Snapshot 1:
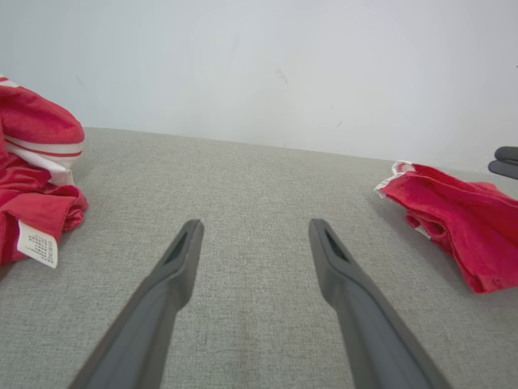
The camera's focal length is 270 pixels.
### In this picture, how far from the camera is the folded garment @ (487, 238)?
237 millimetres.

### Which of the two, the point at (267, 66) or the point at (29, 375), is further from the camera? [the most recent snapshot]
The point at (267, 66).

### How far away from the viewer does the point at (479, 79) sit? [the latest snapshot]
603 millimetres.

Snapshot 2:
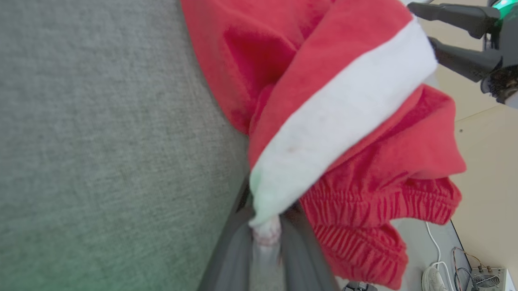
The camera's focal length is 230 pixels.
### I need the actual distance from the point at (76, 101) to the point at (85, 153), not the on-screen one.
17 millimetres.

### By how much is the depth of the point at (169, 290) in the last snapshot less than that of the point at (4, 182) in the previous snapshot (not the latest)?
105 millimetres.

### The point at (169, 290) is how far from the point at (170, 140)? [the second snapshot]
51 millimetres.

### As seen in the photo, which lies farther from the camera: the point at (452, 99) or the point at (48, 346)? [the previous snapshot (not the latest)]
The point at (452, 99).

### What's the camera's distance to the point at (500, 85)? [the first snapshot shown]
615 millimetres.

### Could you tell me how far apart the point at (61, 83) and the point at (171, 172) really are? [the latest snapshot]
44 millimetres.

